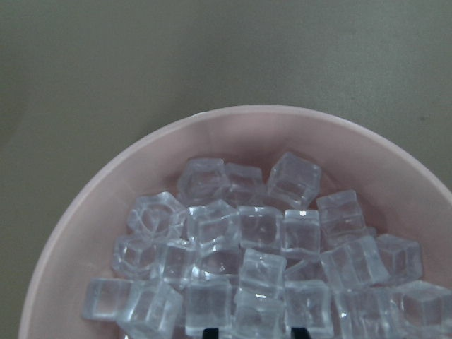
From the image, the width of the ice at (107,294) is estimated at 2.1cm.
